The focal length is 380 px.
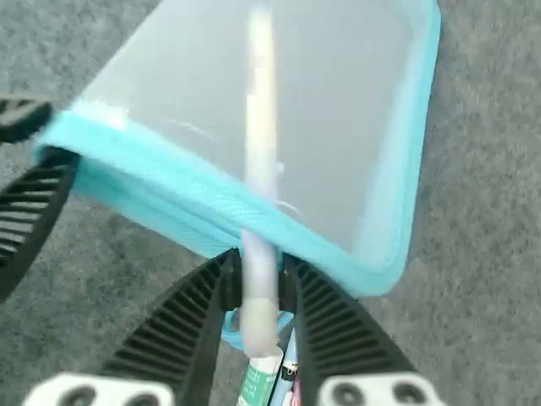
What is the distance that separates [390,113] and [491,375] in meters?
0.197

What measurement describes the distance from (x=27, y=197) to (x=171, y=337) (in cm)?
6.5

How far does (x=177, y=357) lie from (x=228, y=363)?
7.25 inches

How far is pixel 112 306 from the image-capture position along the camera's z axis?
0.245 m

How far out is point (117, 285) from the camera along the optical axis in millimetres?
244

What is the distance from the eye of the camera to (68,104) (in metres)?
0.232

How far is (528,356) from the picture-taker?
0.271 metres

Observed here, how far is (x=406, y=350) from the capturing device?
0.867ft

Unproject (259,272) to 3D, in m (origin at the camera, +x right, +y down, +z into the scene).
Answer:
(-0.006, 0.023, 0.129)

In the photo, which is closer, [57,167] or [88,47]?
[57,167]

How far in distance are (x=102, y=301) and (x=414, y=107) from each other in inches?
9.15

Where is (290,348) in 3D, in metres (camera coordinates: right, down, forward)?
(0.008, 0.095, 0.250)

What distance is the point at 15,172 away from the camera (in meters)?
0.233

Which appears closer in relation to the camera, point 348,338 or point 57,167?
point 348,338

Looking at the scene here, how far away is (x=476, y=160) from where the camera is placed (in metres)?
0.255

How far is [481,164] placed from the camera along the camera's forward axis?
0.839 ft

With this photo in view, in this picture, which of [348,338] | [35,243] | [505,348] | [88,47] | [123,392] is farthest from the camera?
[505,348]
